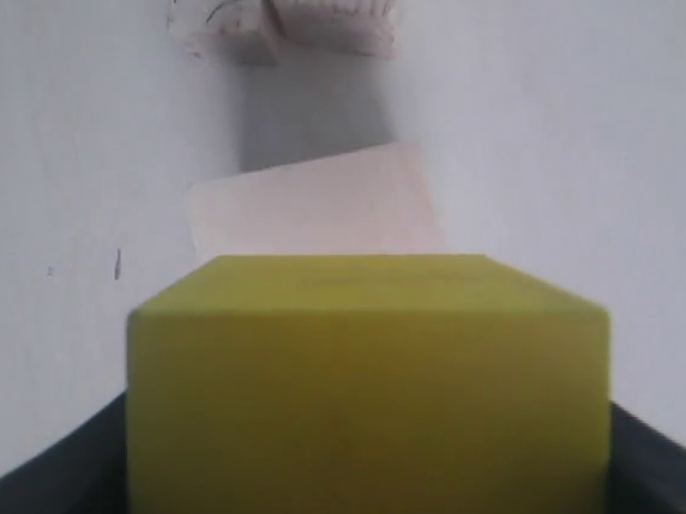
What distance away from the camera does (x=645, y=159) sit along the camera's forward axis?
262mm

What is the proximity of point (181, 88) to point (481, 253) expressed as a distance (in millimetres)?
162

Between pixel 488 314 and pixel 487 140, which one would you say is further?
pixel 487 140

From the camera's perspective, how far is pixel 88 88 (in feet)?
0.94

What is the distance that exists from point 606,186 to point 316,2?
0.15 meters

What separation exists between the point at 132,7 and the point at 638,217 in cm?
25.6

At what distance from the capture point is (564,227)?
0.26 metres

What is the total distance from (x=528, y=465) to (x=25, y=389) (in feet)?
0.89

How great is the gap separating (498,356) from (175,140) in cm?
24.1

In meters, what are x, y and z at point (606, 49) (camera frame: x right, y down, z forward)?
(0.120, -0.095, 0.266)

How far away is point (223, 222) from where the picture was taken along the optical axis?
0.645 feet

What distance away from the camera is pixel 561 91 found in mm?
266

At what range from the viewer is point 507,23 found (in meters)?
0.27

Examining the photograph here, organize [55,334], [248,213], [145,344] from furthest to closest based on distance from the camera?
1. [55,334]
2. [248,213]
3. [145,344]

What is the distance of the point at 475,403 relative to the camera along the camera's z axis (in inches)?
2.83

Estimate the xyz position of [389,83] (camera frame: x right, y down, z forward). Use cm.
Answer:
(2.2, -8.2, 27.3)

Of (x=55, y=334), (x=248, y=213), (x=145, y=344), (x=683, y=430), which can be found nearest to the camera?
(x=145, y=344)

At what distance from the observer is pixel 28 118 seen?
0.29 metres

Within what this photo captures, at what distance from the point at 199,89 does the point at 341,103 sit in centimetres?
6.9

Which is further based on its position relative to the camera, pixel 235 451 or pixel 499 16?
pixel 499 16

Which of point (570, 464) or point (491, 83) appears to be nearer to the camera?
point (570, 464)

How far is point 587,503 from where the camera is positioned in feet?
0.24

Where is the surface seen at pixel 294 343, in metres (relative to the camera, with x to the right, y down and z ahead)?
(-0.006, 0.010, 0.071)
